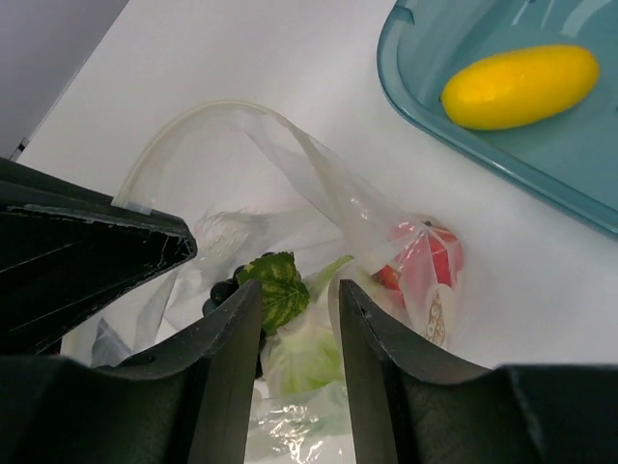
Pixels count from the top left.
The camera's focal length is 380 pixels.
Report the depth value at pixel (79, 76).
50.8 cm.
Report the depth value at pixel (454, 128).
26.5 cm.
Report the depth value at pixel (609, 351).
27.7 cm.
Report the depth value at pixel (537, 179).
24.1 cm.
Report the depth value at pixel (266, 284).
23.9 cm.
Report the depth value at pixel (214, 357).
7.6 cm.
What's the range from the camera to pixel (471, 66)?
30.6 cm.
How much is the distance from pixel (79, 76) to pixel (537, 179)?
56.0 cm.
